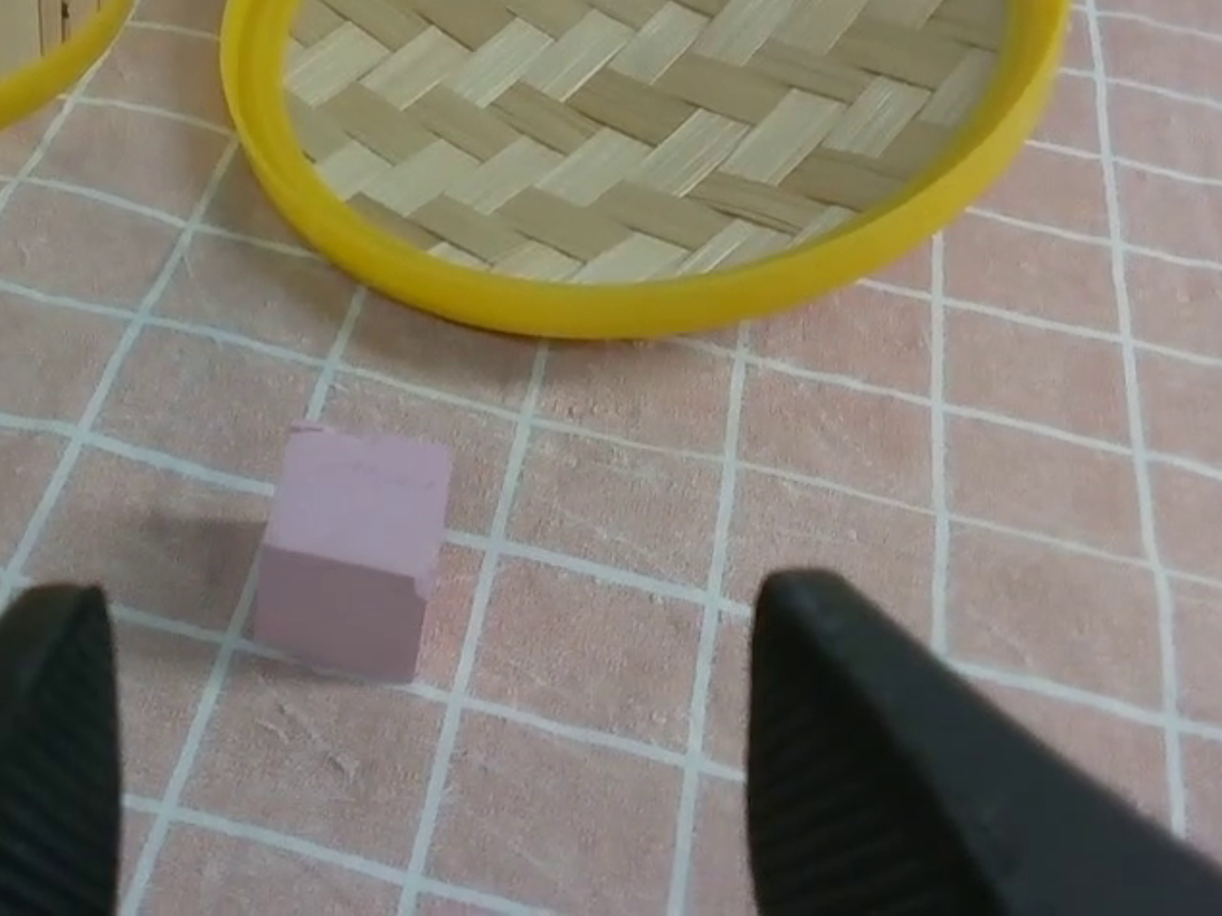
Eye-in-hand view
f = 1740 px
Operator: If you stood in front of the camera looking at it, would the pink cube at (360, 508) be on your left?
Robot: No.
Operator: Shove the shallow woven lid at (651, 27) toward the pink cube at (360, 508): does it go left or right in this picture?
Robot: Left.
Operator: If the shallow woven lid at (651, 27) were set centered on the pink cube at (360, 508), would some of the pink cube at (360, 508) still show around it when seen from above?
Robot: No.
